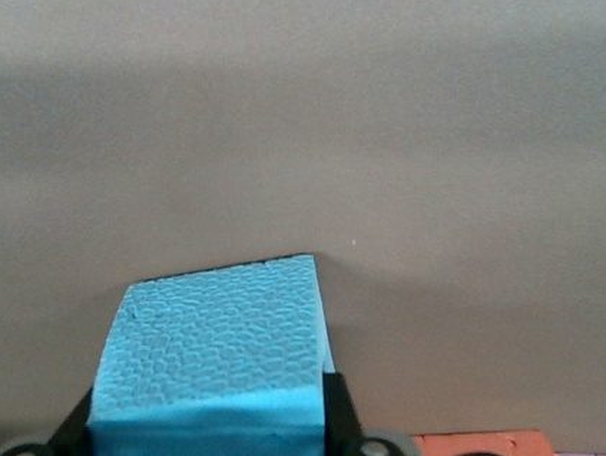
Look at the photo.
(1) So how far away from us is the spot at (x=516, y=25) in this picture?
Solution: roughly 15 centimetres
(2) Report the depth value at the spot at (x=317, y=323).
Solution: roughly 15 centimetres
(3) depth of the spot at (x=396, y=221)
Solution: roughly 17 centimetres
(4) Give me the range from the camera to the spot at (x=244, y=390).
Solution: roughly 12 centimetres
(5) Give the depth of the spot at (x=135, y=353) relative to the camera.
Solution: roughly 14 centimetres
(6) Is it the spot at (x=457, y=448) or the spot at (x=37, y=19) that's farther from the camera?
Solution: the spot at (x=457, y=448)
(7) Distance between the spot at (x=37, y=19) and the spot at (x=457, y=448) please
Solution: roughly 19 centimetres
